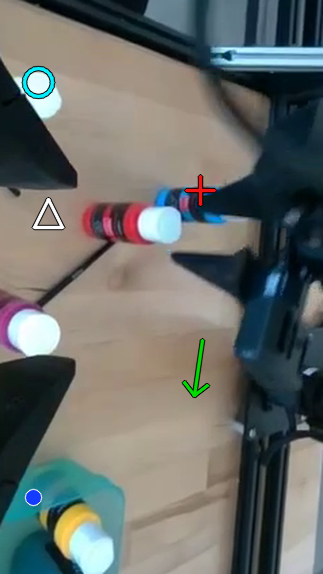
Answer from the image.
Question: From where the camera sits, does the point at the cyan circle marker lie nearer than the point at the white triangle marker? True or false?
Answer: True

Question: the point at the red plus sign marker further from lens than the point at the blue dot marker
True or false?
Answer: True

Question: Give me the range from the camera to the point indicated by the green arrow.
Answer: Roughly 20.1 inches from the viewpoint.

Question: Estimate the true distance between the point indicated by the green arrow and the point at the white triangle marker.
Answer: Close to 10.6 inches.

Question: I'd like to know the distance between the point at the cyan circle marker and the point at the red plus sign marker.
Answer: Close to 7.5 inches.

